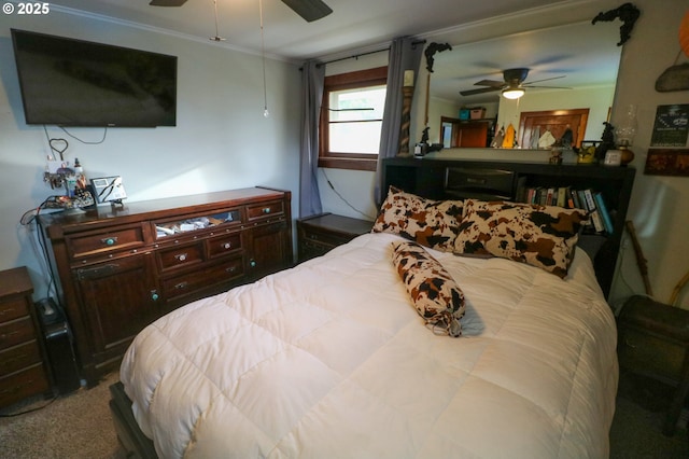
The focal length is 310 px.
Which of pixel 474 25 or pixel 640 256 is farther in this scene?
pixel 474 25

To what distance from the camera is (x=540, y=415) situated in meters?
0.84

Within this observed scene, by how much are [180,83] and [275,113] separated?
101 centimetres

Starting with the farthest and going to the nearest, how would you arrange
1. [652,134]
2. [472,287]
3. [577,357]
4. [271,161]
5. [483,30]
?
[271,161] → [483,30] → [652,134] → [472,287] → [577,357]

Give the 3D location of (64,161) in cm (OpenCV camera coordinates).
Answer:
(-195, -47, 215)

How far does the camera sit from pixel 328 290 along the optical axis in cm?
154

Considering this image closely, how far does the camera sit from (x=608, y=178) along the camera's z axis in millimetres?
1904

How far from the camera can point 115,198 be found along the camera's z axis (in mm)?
2258

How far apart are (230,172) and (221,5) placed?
1.49 metres

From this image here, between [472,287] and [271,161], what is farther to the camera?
[271,161]

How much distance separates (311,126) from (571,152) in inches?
97.4

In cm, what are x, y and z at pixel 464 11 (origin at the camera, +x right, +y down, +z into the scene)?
(84, -153, 218)

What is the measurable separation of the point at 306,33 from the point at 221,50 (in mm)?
861

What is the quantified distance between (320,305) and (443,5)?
2102mm

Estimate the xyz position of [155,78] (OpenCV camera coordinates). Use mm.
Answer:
(-1460, -1169, 2393)

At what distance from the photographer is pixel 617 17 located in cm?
189

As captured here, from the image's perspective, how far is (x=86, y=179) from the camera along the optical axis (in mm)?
2248

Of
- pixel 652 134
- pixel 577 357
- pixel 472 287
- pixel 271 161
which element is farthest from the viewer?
pixel 271 161

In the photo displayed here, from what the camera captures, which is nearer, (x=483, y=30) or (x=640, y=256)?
(x=640, y=256)

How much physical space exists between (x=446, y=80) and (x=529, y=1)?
73cm

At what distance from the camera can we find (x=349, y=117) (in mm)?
3477

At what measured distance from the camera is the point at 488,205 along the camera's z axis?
213 cm

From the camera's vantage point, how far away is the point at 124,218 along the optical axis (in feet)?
6.63
